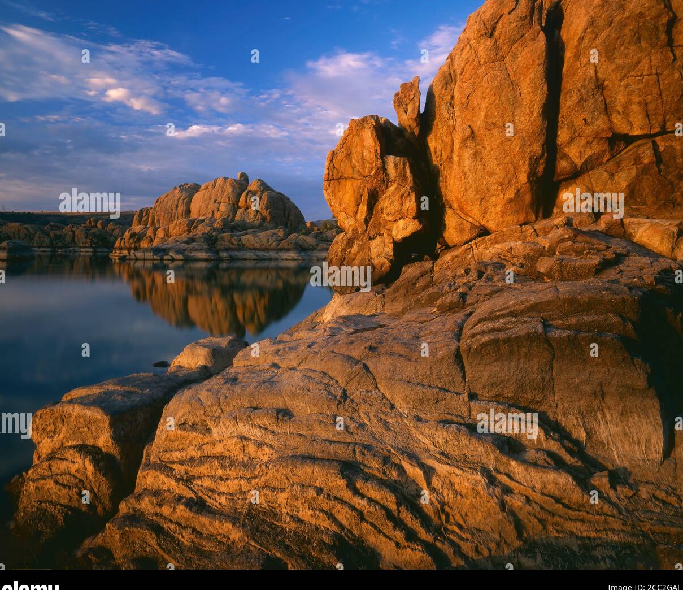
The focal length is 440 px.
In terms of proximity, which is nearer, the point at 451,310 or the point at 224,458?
the point at 224,458

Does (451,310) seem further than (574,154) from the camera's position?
No

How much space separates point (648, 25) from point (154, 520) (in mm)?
17827

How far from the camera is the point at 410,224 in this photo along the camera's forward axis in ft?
61.4

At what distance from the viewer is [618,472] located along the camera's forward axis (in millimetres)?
7388

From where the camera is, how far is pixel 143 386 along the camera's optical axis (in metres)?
11.2

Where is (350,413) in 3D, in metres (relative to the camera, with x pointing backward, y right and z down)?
(-8.77, 0.18, 2.38)

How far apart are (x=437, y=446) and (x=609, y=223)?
29.8 ft

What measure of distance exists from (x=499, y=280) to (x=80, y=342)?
25486 mm

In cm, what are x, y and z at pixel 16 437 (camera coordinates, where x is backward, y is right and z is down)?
(-1418, -1059, 465)

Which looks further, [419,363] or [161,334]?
[161,334]

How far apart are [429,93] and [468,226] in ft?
21.5

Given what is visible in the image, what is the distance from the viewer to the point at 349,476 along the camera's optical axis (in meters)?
7.67

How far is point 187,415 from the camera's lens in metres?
9.74

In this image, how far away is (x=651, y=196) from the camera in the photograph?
13501 mm

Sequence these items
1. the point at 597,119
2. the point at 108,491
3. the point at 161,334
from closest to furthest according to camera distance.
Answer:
the point at 108,491 → the point at 597,119 → the point at 161,334

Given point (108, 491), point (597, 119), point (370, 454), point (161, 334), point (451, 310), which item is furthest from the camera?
point (161, 334)

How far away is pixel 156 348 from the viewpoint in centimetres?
2630

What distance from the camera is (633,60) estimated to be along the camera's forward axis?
13139 millimetres

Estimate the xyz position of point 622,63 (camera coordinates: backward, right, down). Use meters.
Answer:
(-13.33, 8.43, -6.95)

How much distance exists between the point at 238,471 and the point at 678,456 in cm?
788

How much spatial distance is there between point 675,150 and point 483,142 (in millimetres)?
5668

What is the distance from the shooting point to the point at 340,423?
8577 mm
